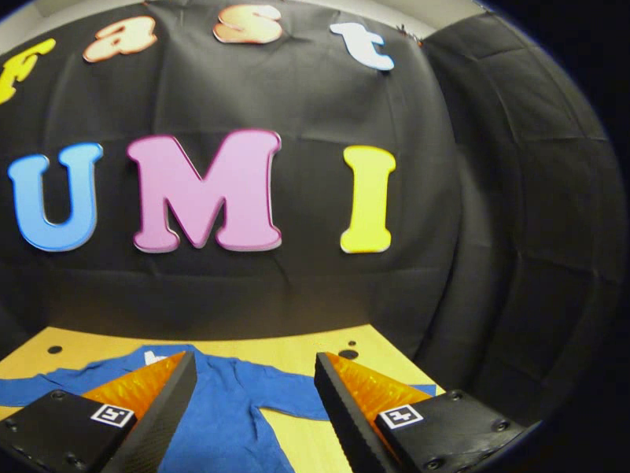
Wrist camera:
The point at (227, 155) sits 46.8 centimetres from the camera.
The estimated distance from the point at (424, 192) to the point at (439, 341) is 60.3 centimetres.
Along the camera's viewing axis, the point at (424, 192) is 66.2 centimetres out.
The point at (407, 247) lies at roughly 66.9 centimetres from the camera.
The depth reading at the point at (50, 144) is 30.1 centimetres.
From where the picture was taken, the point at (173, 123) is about 41.9 centimetres away.
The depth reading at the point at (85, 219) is 37.7 centimetres.
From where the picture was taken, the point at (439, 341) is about 78.6 centimetres away.
